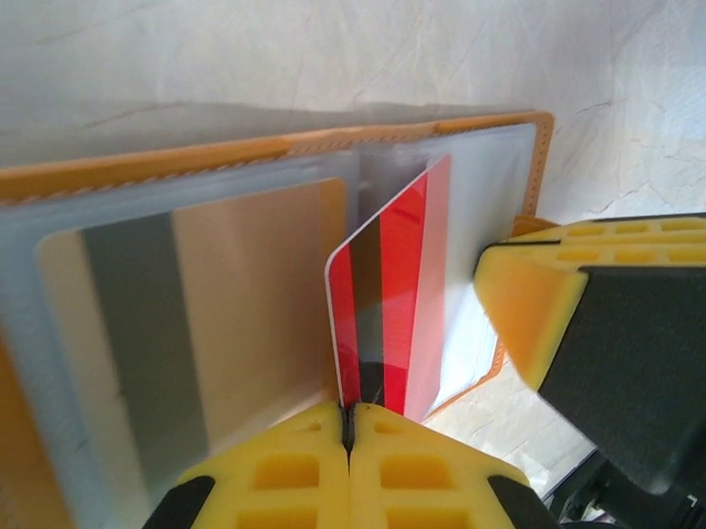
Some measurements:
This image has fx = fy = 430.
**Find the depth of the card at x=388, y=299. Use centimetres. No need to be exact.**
Looks like 10 centimetres.

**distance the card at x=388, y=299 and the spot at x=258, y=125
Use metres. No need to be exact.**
Straight line: 0.05 metres.

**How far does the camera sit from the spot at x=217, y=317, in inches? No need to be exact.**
Roughly 3 inches from the viewpoint.

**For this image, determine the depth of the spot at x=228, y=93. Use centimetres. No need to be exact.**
8 centimetres from the camera.

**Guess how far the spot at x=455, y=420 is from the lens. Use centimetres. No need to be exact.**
That's 18 centimetres.

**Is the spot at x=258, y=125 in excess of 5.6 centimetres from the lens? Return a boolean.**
true

